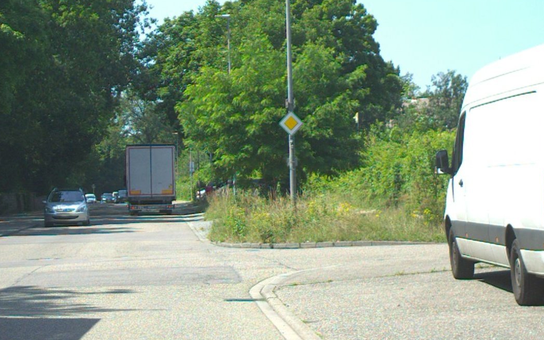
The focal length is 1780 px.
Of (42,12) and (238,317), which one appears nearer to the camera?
(238,317)

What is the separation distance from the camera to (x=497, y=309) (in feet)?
59.3

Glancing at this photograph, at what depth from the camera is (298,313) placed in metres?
19.5

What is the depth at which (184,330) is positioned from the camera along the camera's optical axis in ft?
56.6

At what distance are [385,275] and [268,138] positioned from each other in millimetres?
35005

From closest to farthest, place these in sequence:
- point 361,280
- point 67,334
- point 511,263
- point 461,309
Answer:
1. point 67,334
2. point 461,309
3. point 511,263
4. point 361,280

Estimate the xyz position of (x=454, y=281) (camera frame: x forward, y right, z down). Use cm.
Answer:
(2234, 228, 138)

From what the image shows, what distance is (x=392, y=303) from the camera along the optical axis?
19.8 m

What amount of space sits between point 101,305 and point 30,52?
5783 centimetres

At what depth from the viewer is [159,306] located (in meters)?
20.8

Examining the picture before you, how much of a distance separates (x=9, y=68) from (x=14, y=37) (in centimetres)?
331

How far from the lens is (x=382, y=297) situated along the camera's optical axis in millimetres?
20843

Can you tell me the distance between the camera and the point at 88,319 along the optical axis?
735 inches

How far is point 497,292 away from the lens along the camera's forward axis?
20186 millimetres

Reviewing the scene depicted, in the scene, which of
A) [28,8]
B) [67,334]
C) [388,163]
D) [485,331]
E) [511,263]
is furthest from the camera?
[28,8]

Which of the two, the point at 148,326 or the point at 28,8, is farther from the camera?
the point at 28,8

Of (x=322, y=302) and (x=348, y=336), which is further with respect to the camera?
(x=322, y=302)

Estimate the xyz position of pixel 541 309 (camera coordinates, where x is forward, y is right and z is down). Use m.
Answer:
(17.77, 2.67, 1.38)

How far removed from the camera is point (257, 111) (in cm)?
5962

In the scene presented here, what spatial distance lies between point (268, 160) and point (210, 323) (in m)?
41.6

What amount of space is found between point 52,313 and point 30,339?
2782mm

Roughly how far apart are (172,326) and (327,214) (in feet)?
73.9

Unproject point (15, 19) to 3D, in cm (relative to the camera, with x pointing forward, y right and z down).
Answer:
(7444, -1080, -628)
